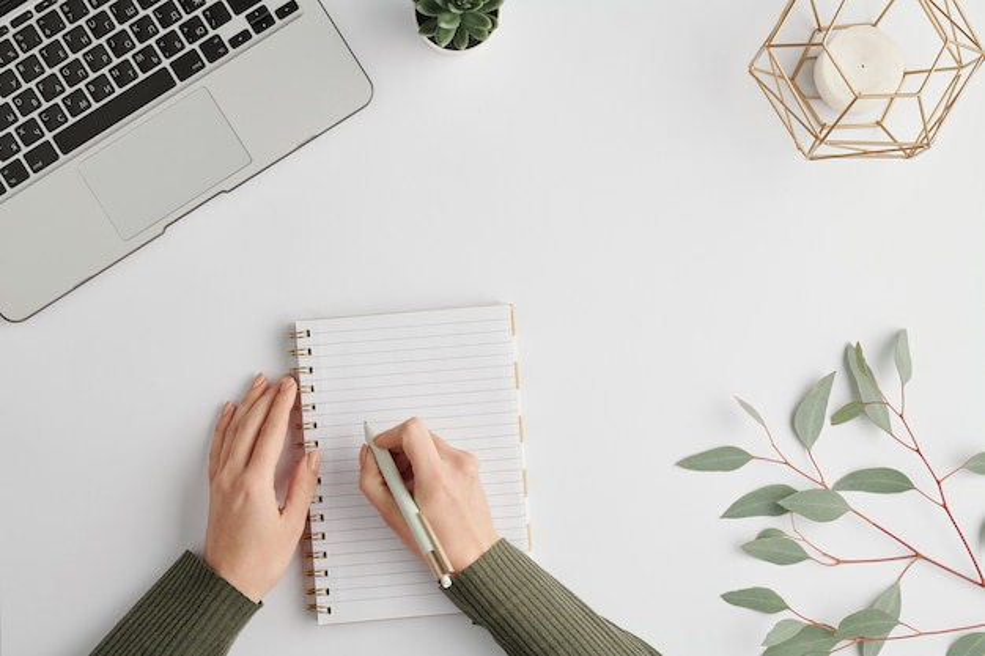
narrower than 4.8 cm, the white candle? (yes/no)
No.
Need to know how long the keyboard key at (115,110) is before moving on. No need to be exact.
9 cm.
Determine whether the spiral notebook is wider than 38 cm. (yes/no)
No.
What would a ruler say the notebook spiral binding is, lengthwise? No need to be exact.
20 cm.
How long does the laptop trackpad measure from end to end? No need to be exact.
10 cm.
Determine the distance from the white pen at (411,512) to the spiral notebook at (386,397). No need to be exact.
8 cm.
